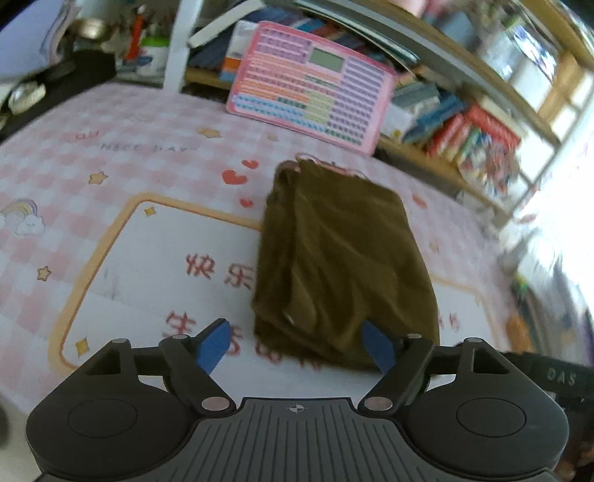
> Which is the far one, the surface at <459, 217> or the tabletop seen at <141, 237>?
The surface at <459, 217>
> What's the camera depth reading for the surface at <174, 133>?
36.5 cm
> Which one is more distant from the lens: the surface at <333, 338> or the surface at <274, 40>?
The surface at <274, 40>
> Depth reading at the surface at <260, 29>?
40.3 cm
